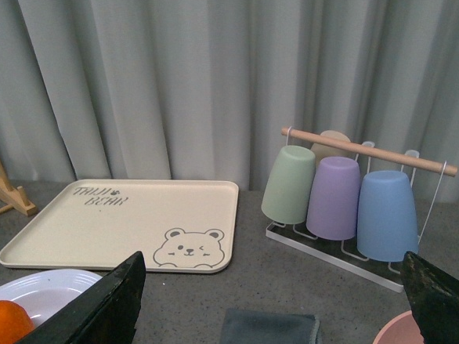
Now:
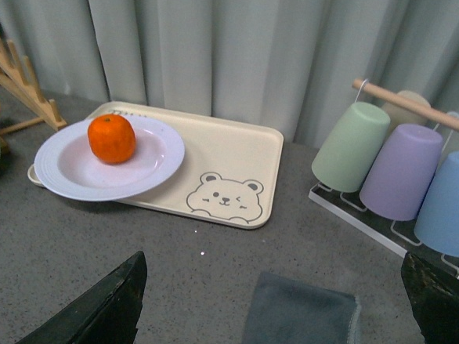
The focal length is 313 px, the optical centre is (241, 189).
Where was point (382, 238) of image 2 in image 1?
[335, 260]
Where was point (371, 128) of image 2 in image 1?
[300, 165]
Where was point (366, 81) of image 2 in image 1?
[291, 128]
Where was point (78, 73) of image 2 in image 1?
[44, 159]
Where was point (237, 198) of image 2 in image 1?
[200, 247]
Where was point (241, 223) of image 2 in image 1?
[205, 269]
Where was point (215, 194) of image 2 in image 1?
[180, 247]
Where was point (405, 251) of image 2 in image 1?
[356, 267]
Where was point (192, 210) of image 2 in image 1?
[159, 265]
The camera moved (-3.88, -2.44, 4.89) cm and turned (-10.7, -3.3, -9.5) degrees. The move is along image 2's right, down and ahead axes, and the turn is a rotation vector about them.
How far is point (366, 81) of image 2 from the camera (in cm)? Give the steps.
Match in image 1: (291, 128)
Lens distortion: small
Corrected for the turn = (291, 128) rotated by (10.7, 3.3, 9.5) degrees = (328, 75)
Parallax in x = 328 − 366 = -38 px
Pixels from centre = 328 − 241 = 87 px
Depth = (focal length × move right − pixels from centre × move ahead) ÷ parallax = (313 × (-3.88) − 87 × 4.89) ÷ (-38) = (-1214.44 − 425.43) ÷ (-38) = -1639.87 ÷ (-38) = 43.2 cm
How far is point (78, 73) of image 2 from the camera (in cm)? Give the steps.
Match in image 1: (44, 159)
Lens distortion: small
Corrected for the turn = (44, 159) rotated by (10.7, 3.3, 9.5) degrees = (73, 69)
Parallax in x = 73 − 78 = -5 px, too small to triangulate
Depth ≈ 64.3 cm
